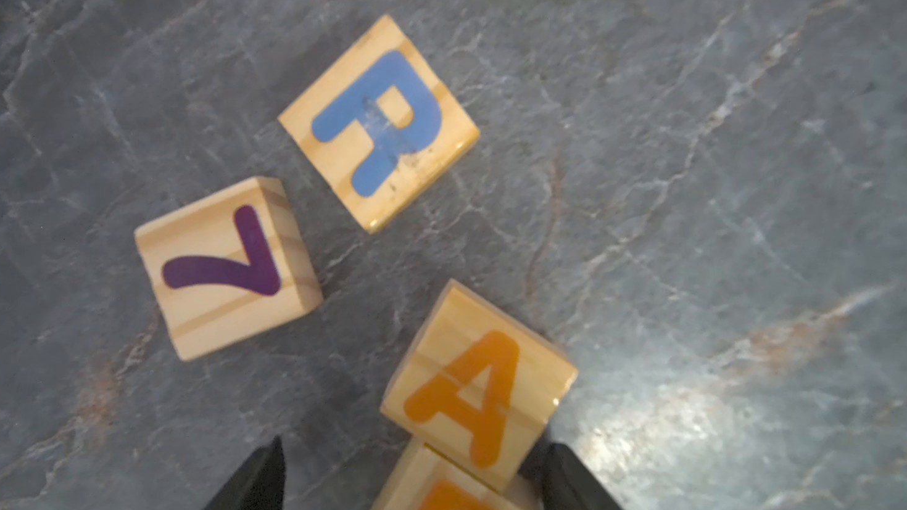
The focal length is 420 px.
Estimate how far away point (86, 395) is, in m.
0.106
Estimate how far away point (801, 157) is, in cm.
8.9
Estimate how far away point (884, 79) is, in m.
0.087
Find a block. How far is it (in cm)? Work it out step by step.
Location: (381, 129)
Endpoints: (329, 68), (430, 184)
Size in the image = sqrt((430 - 329)^2 + (184 - 68)^2) = 154 px
Real size ≈ 3.0 cm
Depth = focal length * real size / size in the image = 420 * 3.0 / 154 = 8.2 cm
